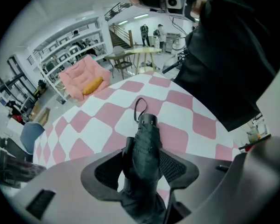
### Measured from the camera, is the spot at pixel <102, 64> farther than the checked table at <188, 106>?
yep

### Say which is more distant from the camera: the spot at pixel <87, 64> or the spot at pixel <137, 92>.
the spot at pixel <87, 64>

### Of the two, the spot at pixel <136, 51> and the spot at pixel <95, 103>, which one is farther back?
the spot at pixel <136, 51>

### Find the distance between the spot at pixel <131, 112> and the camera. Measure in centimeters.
18.9 cm

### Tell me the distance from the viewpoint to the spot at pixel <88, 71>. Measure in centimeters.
98.7 cm

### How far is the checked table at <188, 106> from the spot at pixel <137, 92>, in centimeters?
16.9 cm

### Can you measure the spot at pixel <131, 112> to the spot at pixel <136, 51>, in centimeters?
129.6 cm

